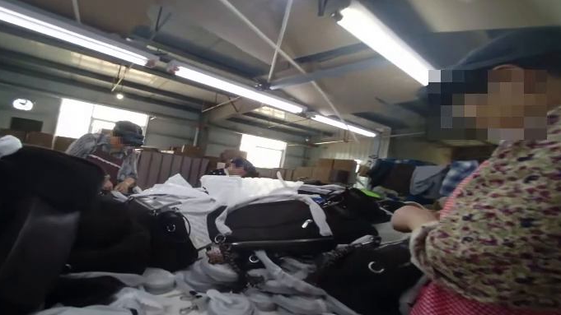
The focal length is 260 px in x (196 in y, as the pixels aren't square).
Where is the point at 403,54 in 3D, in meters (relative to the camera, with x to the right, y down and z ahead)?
(0.410, -0.487, 1.092)

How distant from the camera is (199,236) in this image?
2.622ft

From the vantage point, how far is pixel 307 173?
7051 millimetres

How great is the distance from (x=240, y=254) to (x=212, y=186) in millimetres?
509

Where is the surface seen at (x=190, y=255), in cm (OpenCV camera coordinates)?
(-23.3, 34.5, 63.2)

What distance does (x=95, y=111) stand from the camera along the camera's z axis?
520.1 centimetres

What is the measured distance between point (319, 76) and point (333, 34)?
0.514 meters

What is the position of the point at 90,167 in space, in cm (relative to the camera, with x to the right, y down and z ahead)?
(-39.3, 2.7, 45.5)

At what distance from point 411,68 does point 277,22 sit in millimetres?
557

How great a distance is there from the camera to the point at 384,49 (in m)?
1.045

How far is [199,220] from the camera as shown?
854mm

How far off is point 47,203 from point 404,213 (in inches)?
29.45

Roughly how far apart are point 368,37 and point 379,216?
0.828 metres

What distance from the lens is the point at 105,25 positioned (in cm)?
98.7

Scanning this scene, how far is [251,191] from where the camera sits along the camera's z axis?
1.069m

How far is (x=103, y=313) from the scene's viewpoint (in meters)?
0.314

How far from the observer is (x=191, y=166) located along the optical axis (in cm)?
485.8

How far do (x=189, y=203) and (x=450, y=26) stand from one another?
1074 millimetres
